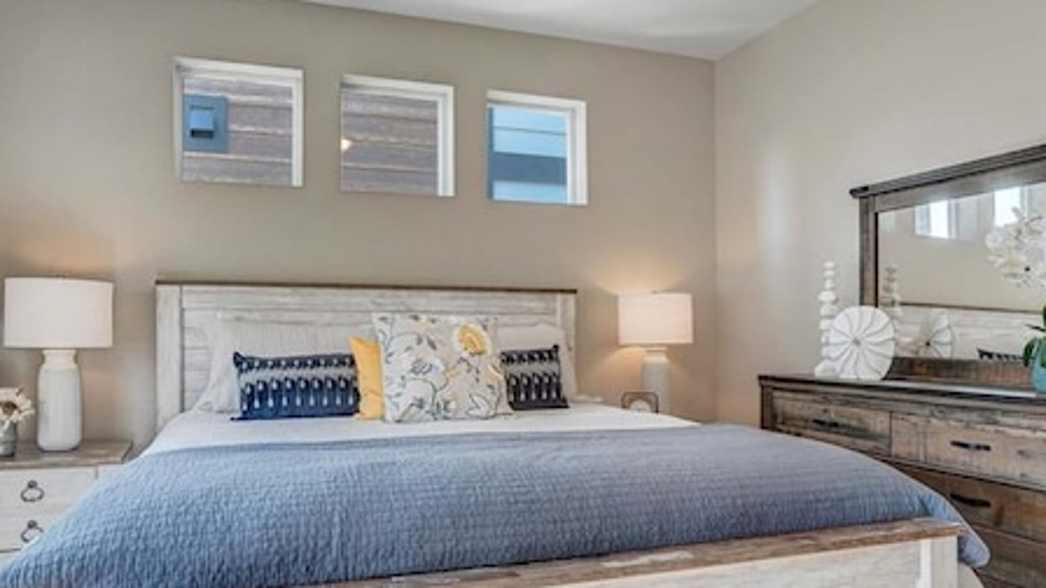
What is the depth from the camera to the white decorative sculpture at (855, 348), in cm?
277.5
